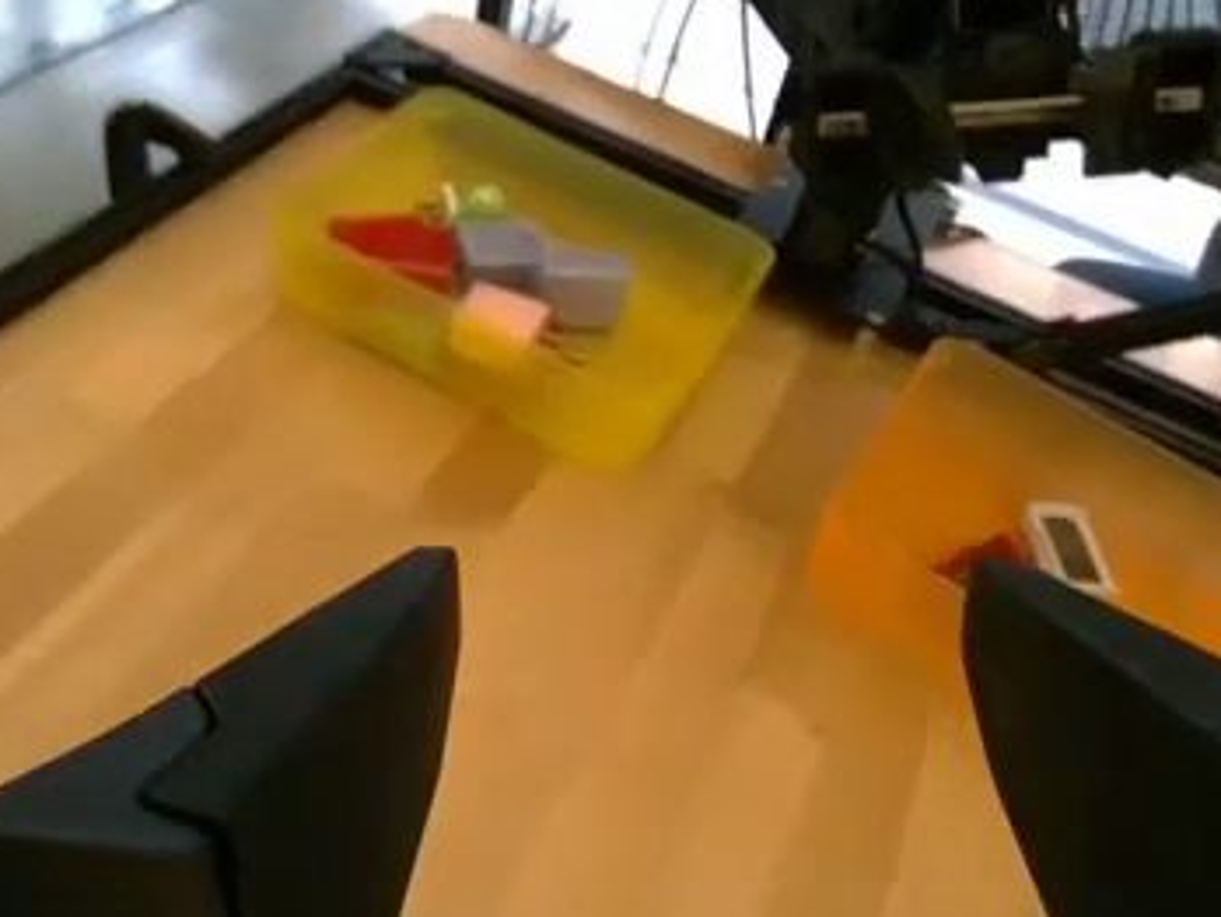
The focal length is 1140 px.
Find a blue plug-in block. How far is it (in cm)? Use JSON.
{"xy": [586, 271], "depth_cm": 67.9}
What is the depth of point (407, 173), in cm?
74.6
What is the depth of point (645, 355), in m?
0.697
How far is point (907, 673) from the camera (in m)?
0.569
